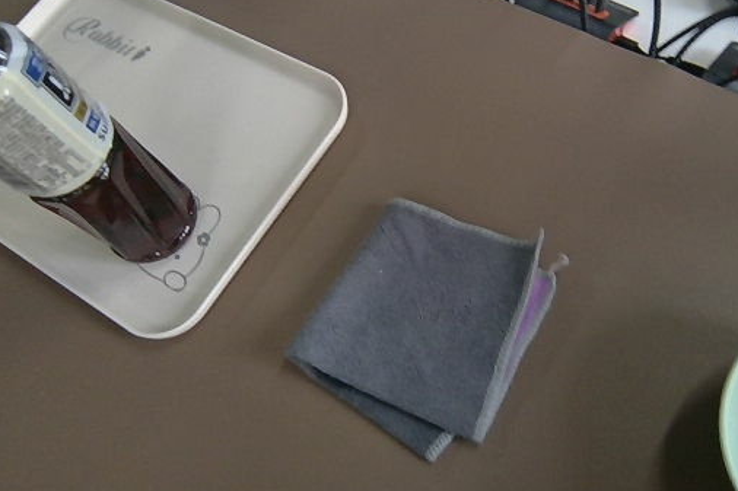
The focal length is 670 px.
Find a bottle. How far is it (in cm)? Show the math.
Position in the image: (47, 137)
Endpoints: (23, 193), (103, 106)
Size in pixels = √((103 − 23)² + (193 − 106)²) = 118 px
True size ≈ 6.5 cm
Distance = focal length × true size ÷ size in pixels = 670 × 6.5 ÷ 118 = 36.9 cm
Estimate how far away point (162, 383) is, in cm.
42.9
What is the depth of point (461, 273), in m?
0.419
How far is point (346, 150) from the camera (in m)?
0.482
